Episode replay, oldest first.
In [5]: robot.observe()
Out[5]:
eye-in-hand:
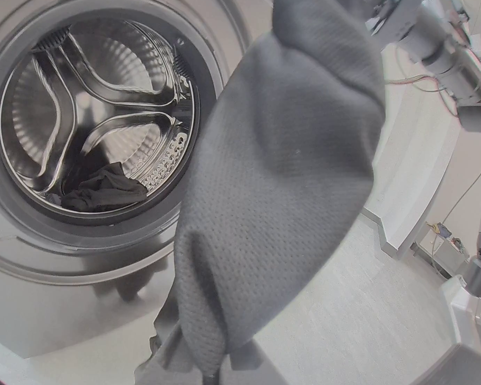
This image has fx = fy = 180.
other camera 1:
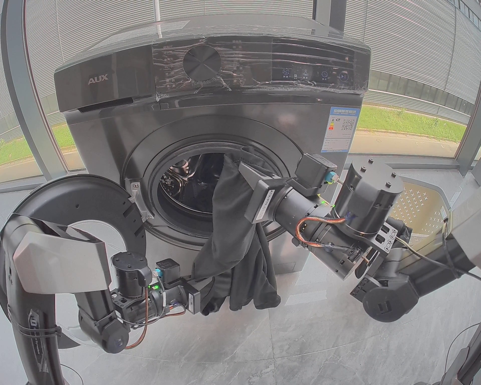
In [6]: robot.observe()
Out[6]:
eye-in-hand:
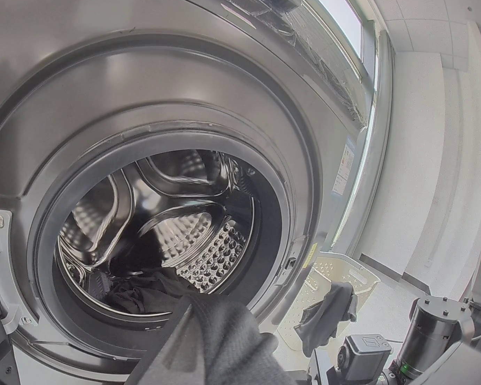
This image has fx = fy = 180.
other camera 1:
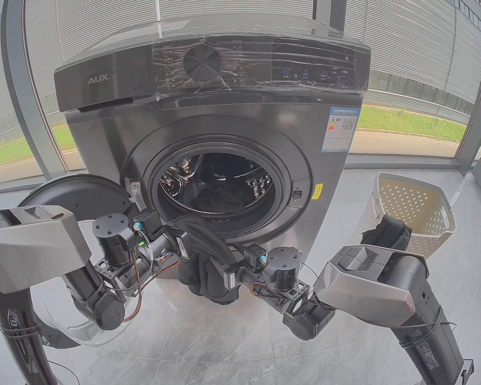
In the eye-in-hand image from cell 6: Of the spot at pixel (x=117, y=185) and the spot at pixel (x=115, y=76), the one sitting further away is the spot at pixel (x=117, y=185).
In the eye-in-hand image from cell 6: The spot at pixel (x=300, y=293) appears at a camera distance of 614 millimeters.
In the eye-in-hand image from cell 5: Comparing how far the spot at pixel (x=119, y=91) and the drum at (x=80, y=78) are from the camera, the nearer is the drum at (x=80, y=78).
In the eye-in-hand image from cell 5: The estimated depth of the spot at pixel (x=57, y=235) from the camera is 149 millimeters.
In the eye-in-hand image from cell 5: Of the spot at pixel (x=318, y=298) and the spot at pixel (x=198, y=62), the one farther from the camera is the spot at pixel (x=318, y=298).
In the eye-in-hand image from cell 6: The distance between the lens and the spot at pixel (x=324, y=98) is 224 millimeters.
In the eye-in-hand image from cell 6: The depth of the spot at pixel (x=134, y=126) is 113 millimeters.
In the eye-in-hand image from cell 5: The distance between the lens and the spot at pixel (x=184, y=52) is 199 millimeters.
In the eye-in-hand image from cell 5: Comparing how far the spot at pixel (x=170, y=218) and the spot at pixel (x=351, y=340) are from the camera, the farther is the spot at pixel (x=351, y=340).
